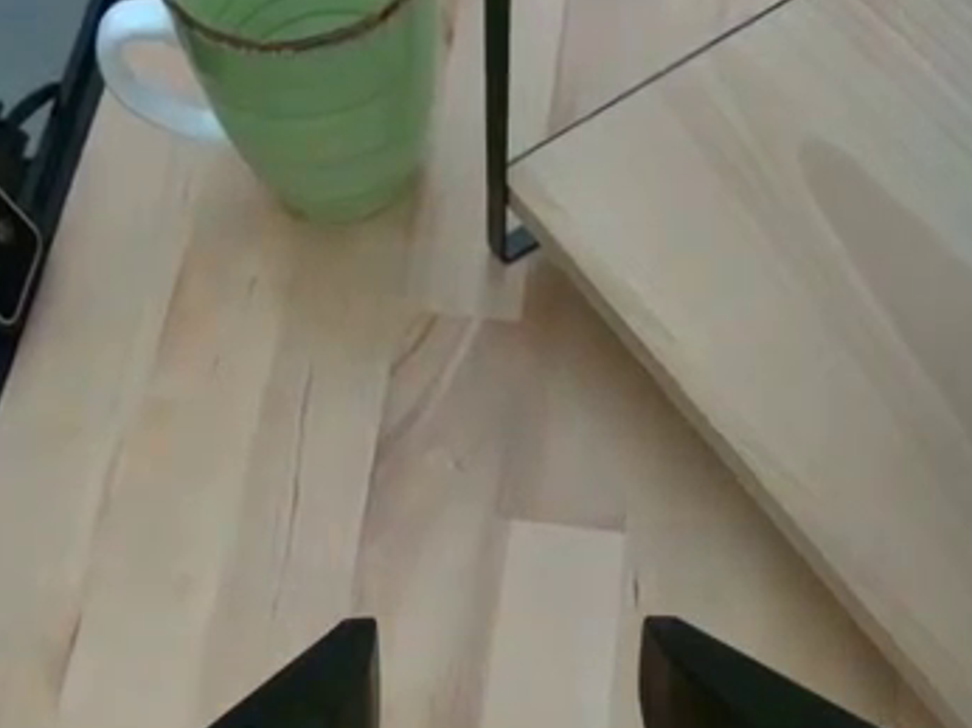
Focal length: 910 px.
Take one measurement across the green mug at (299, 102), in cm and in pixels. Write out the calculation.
True span ~ 11.2 cm
Endpoints: (122, 102), (431, 102)
Apparent span = 431 - 122 = 309 px
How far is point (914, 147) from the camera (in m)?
0.312
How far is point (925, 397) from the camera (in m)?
0.282
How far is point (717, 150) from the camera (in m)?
0.316
